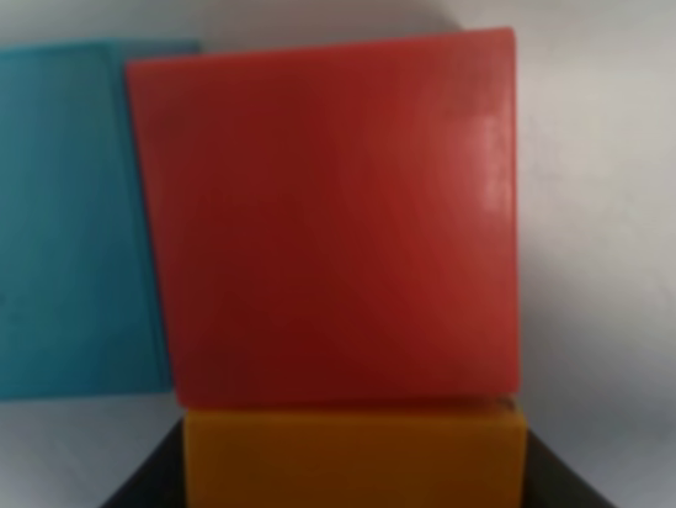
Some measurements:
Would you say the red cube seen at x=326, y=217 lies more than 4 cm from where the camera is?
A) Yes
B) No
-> A) Yes
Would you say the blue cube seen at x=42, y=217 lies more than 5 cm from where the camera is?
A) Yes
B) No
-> A) Yes
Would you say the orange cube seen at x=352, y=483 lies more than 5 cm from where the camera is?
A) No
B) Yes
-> B) Yes
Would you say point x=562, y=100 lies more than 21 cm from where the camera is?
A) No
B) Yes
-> A) No
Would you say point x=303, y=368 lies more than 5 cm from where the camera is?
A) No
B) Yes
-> B) Yes
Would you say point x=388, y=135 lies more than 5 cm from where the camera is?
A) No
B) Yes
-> B) Yes
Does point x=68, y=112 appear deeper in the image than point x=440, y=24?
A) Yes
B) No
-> B) No
